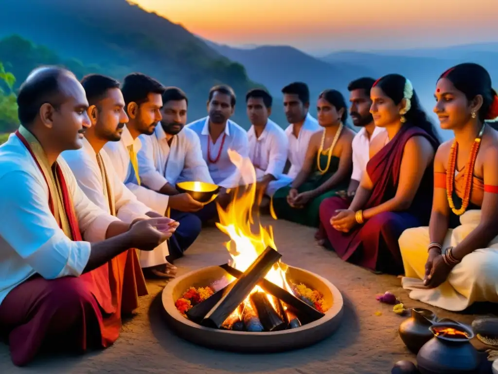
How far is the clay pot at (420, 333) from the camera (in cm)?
315.0
